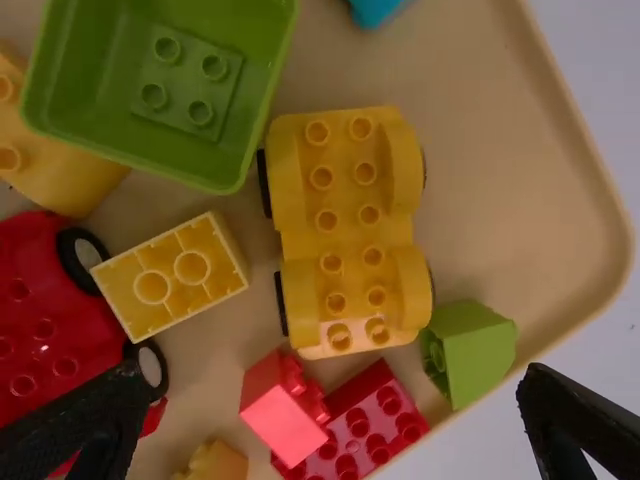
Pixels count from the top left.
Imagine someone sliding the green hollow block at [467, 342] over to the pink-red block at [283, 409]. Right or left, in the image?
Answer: Left.
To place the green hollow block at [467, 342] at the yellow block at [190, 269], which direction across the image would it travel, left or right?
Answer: Left.
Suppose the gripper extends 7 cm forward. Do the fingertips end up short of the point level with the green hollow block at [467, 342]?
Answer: No.
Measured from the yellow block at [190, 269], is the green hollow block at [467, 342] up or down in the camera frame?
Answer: Down.
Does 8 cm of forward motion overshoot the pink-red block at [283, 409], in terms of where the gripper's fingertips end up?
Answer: Yes.
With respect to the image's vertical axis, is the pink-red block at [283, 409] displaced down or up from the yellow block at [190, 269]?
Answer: Down.
